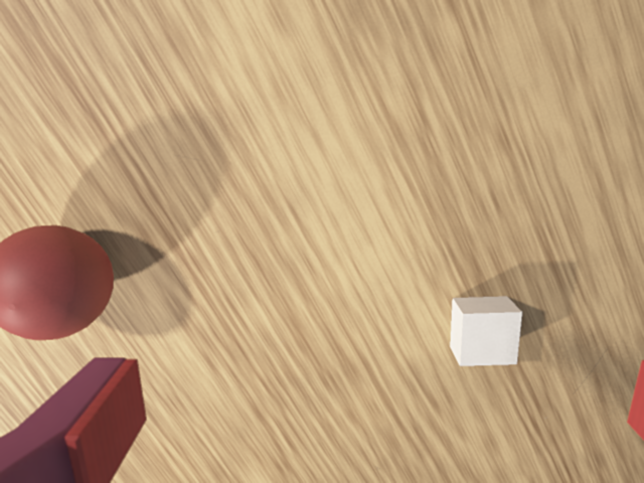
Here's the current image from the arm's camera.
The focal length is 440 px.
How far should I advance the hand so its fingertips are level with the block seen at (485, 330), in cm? About 11.7 cm
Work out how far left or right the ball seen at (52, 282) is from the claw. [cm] Left: 12.0 cm
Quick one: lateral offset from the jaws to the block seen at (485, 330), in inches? Right: 2.5 in
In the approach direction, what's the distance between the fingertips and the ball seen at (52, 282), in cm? About 9.0 cm
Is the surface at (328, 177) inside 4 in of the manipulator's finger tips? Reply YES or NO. NO
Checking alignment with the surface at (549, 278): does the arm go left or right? Right
